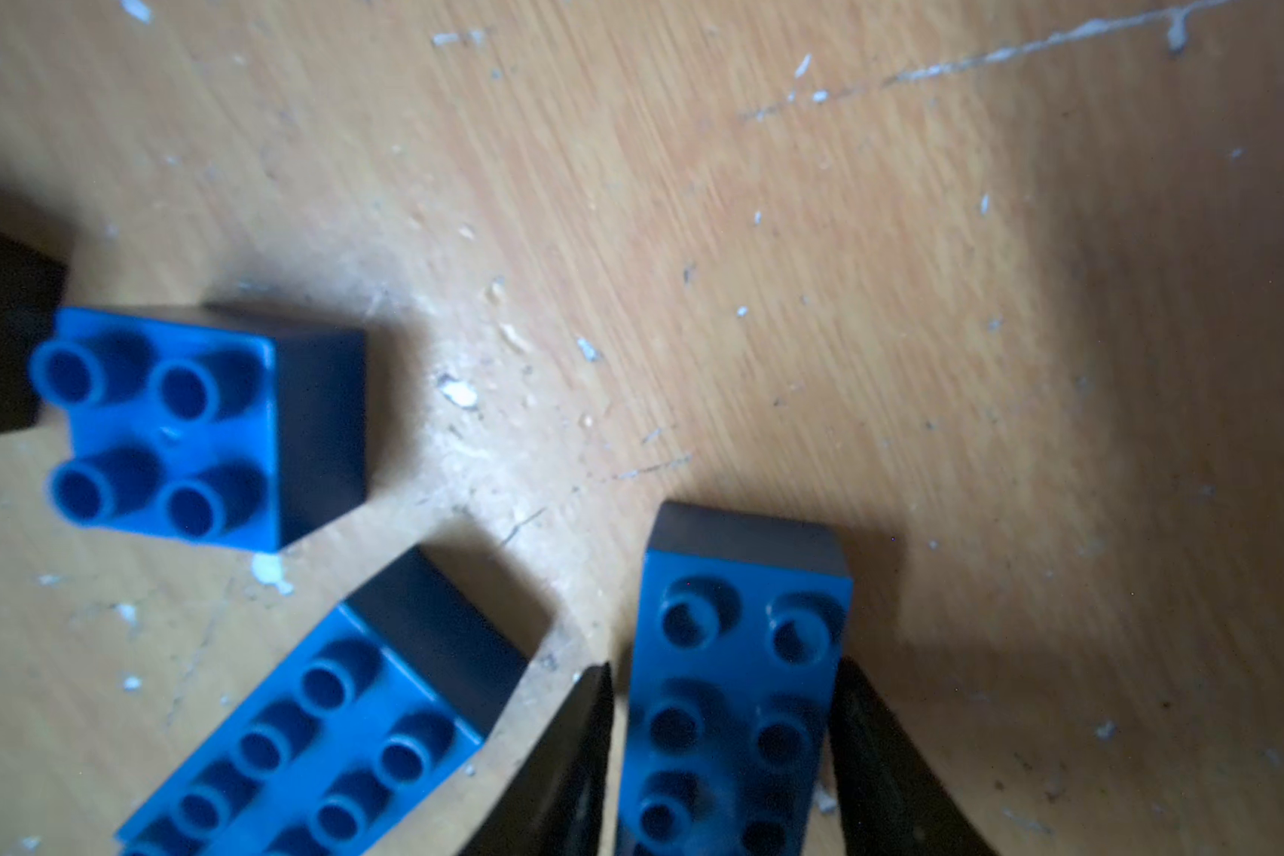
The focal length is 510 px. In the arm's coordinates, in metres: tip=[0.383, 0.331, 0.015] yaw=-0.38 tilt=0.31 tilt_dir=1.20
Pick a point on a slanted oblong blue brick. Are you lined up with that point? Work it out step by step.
Slanted oblong blue brick: at (368, 716)
Going straight down, the gripper lands at: (710, 692)
Error right in the image: about -0.055 m
Error up in the image: about 0.006 m, ignoring height (the point only appears below the landing spot because of the viewpoint)
Image right, in the arm's axes = (cos(yaw), sin(yaw)) = (cos(-0.38), sin(-0.38)) = (0.929, -0.371)
Image up, in the arm's axes = (-sin(yaw), cos(yaw)) = (0.371, 0.929)
Move = error right * image right + error up * image up = -0.055 * (0.929, -0.371) + 0.006 * (0.371, 0.929) = (-0.049, 0.026) m
Goal = tip + move = (0.383, 0.331) + (-0.049, 0.026) = (0.334, 0.357) m
Distance to move = sqrt((-0.049)^2 + 0.026^2) = 0.055 m
Lined up (within 0.02 m)? 0.055 >= 0.02, so no
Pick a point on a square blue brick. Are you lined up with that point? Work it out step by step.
Square blue brick: at (212, 402)
Going straight down, the gripper lands at: (710, 692)
Error right in the image: about -0.069 m
Error up in the image: about 0.054 m
Image right, in the arm's axes = (cos(yaw), sin(yaw)) = (cos(-0.38), sin(-0.38)) = (0.929, -0.371)
Image up, in the arm's axes = (-sin(yaw), cos(yaw)) = (0.371, 0.929)
Move = error right * image right + error up * image up = -0.069 * (0.929, -0.371) + 0.054 * (0.371, 0.929) = (-0.044, 0.076) m
Goal = tip + move = (0.383, 0.331) + (-0.044, 0.076) = (0.339, 0.407) m
Distance to move = sqrt((-0.044)^2 + 0.076^2) = 0.088 m
Lined up (within 0.02 m)? 0.088 >= 0.02, so no
